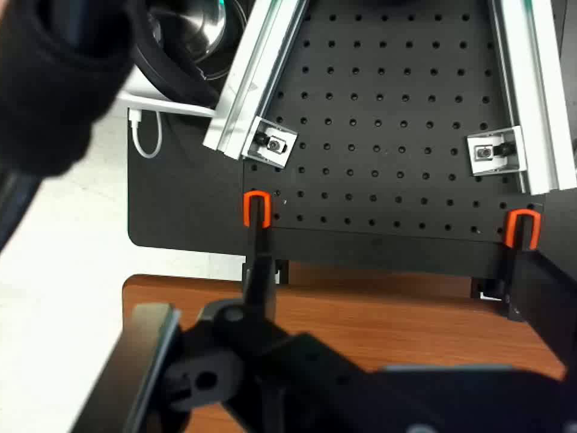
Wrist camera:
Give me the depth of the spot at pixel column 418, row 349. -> The camera is 457 mm from the spot at pixel column 418, row 349.
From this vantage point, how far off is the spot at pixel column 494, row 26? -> Roughly 409 mm.
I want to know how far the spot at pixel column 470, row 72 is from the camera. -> Looks like 420 mm.
